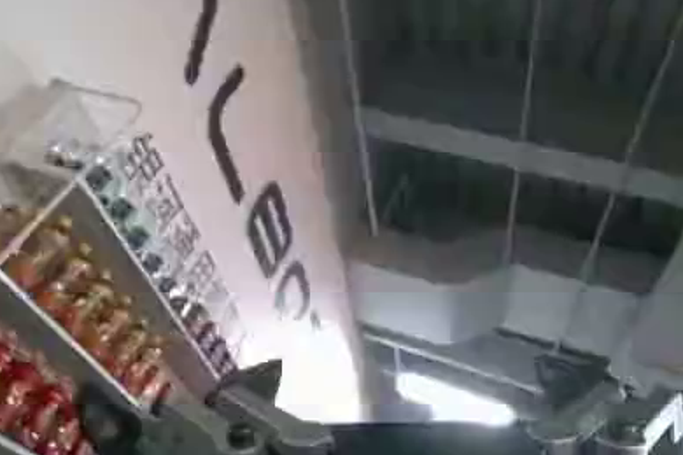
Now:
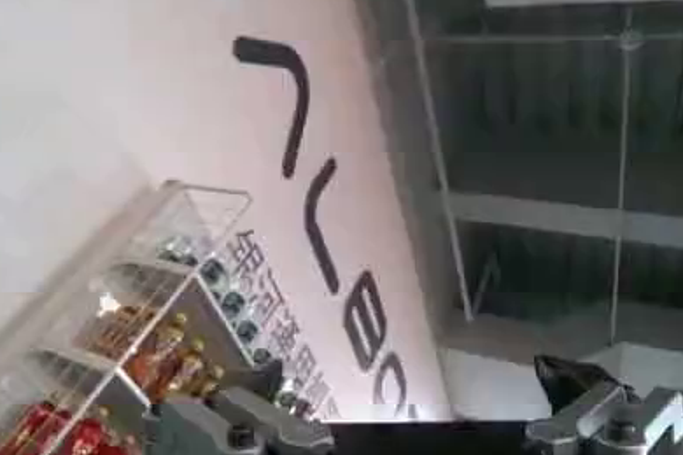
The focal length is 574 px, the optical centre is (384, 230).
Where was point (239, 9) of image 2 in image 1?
out of view
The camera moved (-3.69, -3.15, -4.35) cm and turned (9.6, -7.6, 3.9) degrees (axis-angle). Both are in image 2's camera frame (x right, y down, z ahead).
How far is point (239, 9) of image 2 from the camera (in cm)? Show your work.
In image 1: out of view, so can't triangulate
Depth: about 138.7 cm
